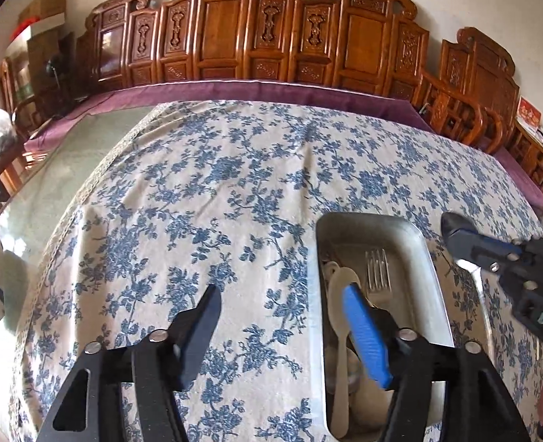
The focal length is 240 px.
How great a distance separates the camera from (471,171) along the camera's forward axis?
43.1cm

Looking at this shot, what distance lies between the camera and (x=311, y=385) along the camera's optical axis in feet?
0.56

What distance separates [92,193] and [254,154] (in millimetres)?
285

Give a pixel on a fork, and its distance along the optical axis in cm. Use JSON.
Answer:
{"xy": [378, 270], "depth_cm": 24.6}

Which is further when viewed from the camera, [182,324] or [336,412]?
[336,412]

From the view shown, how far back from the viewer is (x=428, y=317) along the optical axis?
0.18 meters

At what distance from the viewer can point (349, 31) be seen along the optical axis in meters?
0.84

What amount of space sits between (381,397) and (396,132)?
0.55 meters

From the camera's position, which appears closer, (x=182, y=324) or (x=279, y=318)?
(x=182, y=324)

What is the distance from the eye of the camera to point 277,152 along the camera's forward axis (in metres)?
0.39

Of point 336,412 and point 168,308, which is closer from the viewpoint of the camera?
point 336,412

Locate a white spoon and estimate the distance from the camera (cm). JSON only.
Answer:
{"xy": [341, 352], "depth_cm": 17.6}

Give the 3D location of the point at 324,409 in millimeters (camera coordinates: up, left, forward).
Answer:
(-123, -33, 118)

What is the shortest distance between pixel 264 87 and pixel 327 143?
2.213 ft

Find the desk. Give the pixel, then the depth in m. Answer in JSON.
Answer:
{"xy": [206, 180], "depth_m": 0.337}

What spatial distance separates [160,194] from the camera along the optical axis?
1.034 ft

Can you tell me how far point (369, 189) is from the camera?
344mm

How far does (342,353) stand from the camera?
17.5cm

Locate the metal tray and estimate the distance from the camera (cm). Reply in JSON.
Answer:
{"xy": [433, 274], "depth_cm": 18.9}

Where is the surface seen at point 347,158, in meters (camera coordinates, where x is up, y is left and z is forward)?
(0.110, -0.132, 0.396)

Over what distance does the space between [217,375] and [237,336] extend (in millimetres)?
43
